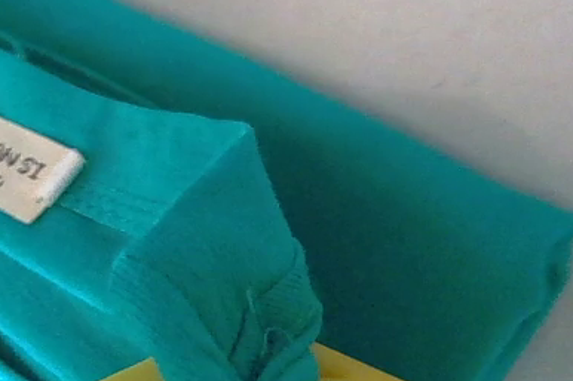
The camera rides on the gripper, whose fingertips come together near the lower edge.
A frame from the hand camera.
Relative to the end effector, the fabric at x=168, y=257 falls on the left.
